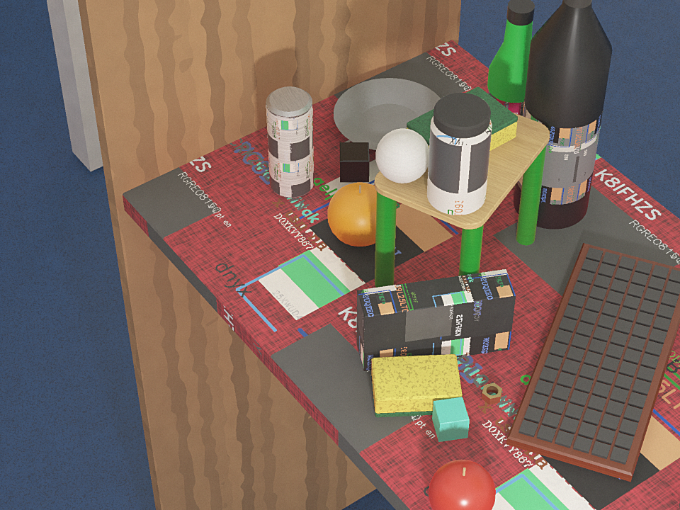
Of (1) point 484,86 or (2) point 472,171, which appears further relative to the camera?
(1) point 484,86

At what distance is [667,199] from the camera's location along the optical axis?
3.155 metres

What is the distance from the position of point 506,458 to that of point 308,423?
2.849ft

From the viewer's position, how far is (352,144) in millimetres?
1829

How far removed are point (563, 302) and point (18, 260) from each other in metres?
1.624

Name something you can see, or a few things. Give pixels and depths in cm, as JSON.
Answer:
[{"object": "block", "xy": [450, 419], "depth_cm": 154.2}, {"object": "nut", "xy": [491, 389], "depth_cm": 160.2}]

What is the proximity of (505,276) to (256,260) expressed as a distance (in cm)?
30.4

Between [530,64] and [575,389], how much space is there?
1.161 feet

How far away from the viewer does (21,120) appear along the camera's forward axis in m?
3.337

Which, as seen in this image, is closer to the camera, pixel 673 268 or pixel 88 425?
pixel 673 268

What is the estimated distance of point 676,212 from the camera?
10.258 ft

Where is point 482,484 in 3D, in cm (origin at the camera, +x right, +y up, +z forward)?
(13.7, -21.9, 145.6)

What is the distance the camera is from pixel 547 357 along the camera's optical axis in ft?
5.306

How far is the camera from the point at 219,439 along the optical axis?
226.0 cm

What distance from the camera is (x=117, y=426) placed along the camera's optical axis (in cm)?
274.2

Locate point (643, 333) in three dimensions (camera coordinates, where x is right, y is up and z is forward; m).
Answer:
(0.327, -0.084, 1.641)

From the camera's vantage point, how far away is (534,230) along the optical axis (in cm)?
174.7

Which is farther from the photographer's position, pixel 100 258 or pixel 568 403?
pixel 100 258
